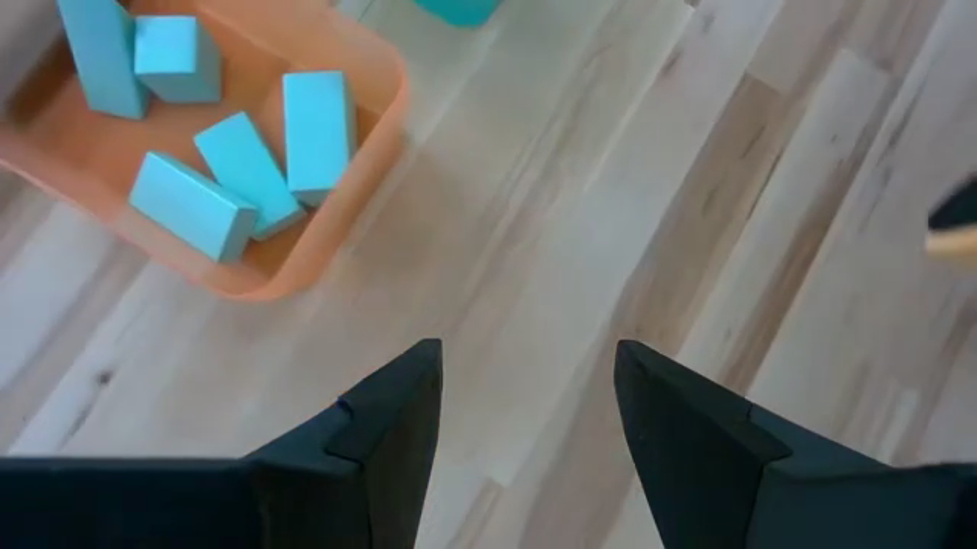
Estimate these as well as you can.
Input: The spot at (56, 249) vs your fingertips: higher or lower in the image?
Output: higher
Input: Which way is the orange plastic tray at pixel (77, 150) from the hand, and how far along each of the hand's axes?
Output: left 230 millimeters / up 31 millimeters / forward 169 millimeters
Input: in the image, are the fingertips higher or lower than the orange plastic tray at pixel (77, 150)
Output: lower
